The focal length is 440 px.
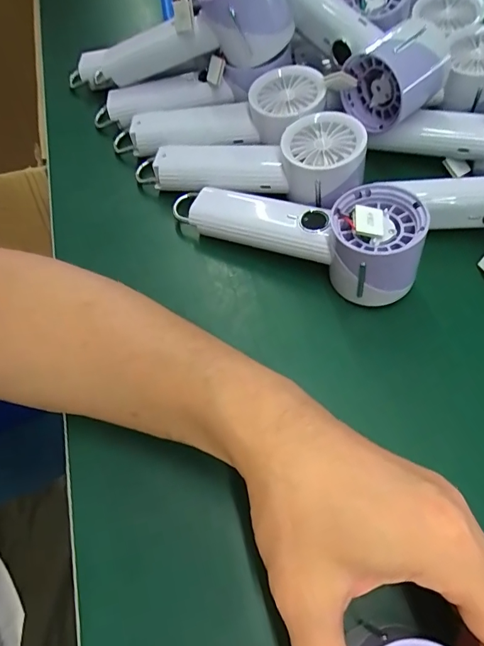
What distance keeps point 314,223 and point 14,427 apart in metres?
0.995

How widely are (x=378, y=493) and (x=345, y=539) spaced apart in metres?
0.022

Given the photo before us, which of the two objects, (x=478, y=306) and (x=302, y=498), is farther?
(x=478, y=306)

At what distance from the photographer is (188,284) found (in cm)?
35.5

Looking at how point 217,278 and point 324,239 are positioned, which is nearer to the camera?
point 324,239

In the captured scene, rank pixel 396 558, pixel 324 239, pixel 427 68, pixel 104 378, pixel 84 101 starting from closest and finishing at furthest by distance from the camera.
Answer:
pixel 396 558 < pixel 104 378 < pixel 324 239 < pixel 427 68 < pixel 84 101

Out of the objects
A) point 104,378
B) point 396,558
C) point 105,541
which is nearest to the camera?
point 396,558

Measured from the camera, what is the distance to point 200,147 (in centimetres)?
37.1

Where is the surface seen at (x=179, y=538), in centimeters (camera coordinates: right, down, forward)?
(-3.7, 12.6, 25.5)

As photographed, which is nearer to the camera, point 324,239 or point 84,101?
point 324,239

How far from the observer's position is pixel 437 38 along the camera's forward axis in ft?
1.125

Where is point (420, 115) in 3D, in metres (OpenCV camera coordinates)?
(0.149, -0.172, 0.362)

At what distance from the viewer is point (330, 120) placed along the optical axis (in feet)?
1.092

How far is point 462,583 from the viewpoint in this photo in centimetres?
16.0

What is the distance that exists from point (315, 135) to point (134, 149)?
16.5 centimetres

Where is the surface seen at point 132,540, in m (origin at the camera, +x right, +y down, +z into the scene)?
(-0.064, 0.127, 0.254)

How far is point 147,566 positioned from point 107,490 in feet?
0.165

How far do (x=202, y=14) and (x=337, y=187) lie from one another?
182 mm

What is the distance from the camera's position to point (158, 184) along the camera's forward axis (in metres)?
0.376

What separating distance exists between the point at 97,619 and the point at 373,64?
16.33 inches

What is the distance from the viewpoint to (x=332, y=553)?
0.549 feet

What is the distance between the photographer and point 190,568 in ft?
0.815

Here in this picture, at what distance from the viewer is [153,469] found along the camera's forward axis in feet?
0.903
